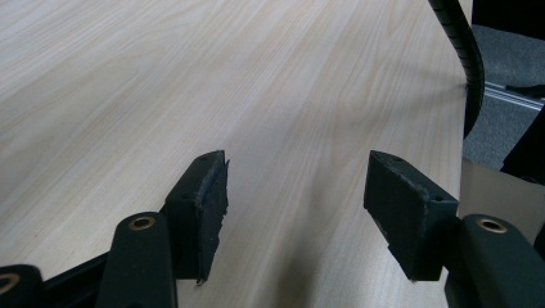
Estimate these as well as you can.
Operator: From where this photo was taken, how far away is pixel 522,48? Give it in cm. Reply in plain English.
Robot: Measured from the camera, pixel 522,48 is 125.8 cm away.
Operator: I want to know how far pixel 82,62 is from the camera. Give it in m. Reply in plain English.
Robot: The camera sees pixel 82,62 at a depth of 0.214 m.
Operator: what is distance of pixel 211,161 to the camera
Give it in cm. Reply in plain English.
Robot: The z-distance from the camera to pixel 211,161 is 9.3 cm.
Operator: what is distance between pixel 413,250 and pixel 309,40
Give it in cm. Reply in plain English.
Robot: The Euclidean distance from pixel 413,250 to pixel 309,40 measures 20.3 cm.
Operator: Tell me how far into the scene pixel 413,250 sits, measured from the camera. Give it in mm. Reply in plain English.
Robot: Pixel 413,250 lies at roughly 75 mm from the camera.
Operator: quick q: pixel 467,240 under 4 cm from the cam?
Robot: No.
